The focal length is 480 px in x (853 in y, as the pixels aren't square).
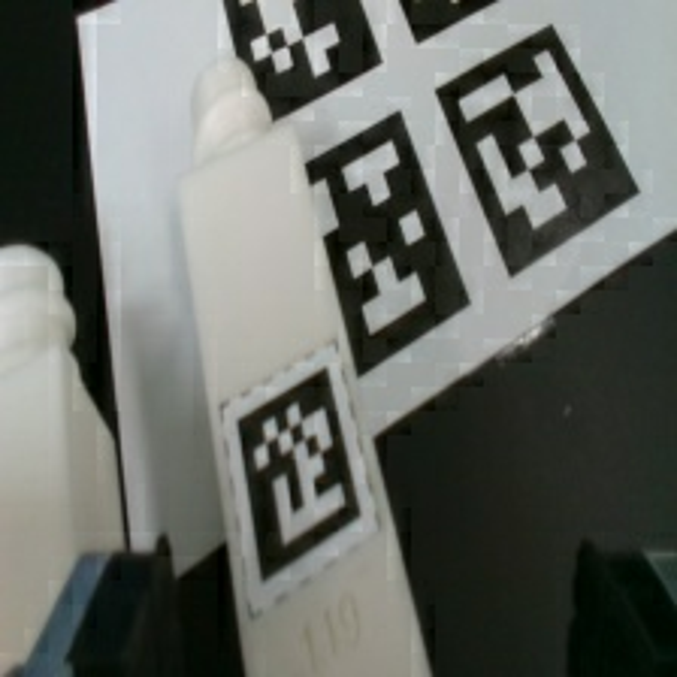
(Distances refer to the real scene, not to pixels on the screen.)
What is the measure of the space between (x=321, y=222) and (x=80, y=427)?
0.076 m

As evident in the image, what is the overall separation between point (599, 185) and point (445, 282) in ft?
0.181

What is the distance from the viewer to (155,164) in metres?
0.160

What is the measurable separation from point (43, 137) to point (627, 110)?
0.200m

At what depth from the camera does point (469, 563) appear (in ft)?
0.393

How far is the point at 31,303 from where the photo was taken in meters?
0.113

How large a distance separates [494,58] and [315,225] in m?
0.093

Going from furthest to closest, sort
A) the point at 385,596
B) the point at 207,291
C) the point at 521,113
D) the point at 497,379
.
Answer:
the point at 521,113, the point at 497,379, the point at 207,291, the point at 385,596

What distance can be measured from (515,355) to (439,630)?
5.0cm

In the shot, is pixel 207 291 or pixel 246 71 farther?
pixel 246 71

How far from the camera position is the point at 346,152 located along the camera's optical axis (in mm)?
160

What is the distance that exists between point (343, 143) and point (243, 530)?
9.1cm

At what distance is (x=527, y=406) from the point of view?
13.2 cm

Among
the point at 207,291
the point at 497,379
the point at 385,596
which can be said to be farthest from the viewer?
the point at 497,379

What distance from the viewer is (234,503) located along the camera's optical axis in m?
0.095

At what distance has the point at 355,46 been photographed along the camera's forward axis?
0.572 ft

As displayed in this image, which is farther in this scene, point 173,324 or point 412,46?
point 412,46

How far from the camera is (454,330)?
5.48 inches

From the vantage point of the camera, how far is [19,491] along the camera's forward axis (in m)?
0.096

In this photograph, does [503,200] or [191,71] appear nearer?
[503,200]

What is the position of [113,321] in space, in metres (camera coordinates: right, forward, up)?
(-0.068, 0.142, 0.002)

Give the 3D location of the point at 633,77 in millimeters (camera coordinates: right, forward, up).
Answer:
(102, 168, 51)

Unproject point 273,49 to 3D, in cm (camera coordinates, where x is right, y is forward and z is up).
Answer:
(-2.6, 17.5, 5.8)
